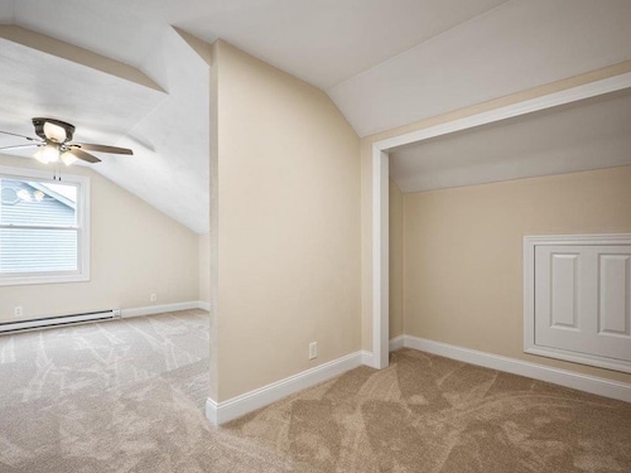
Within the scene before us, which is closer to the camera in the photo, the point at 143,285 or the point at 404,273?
the point at 404,273

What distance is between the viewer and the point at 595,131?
2.28 metres

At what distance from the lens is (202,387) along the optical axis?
2744 millimetres

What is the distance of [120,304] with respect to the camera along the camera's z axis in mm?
5501

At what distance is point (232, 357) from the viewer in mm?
2249

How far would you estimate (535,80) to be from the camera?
7.02 ft

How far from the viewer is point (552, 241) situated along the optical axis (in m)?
2.70

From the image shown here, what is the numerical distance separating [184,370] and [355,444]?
6.35 feet

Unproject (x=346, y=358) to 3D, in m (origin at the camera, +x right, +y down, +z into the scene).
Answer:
(0.29, 1.11, 2.99)

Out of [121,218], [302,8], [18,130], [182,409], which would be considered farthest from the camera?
[121,218]

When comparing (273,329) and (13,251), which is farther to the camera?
(13,251)

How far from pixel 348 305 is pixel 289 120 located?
5.52 ft

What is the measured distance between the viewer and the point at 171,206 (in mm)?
5483

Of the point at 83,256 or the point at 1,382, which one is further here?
the point at 83,256

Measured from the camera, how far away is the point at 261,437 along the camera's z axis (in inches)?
78.7

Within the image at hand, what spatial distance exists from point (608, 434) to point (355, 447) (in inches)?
60.4

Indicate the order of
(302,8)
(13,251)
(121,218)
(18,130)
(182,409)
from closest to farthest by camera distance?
(302,8), (182,409), (18,130), (13,251), (121,218)

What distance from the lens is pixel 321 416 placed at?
2.20 m

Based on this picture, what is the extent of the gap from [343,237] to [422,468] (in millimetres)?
1833

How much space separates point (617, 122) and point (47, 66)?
3977 mm

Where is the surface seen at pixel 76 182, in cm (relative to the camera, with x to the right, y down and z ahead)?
(-356, -80, 518)

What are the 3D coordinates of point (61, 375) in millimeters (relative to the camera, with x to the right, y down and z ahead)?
(-2296, 1264, 3102)

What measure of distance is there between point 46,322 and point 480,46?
6034 mm
